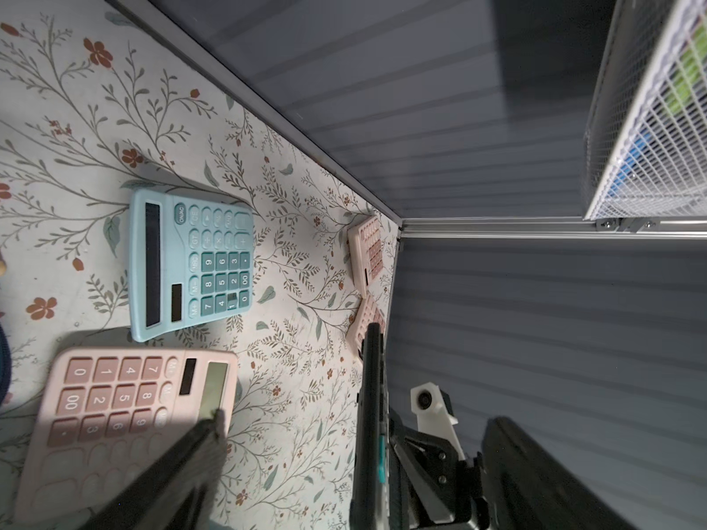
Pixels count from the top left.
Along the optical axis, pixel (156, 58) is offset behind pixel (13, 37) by 0.08m.
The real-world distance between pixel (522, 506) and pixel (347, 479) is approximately 0.63m.
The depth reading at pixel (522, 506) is 0.08m.
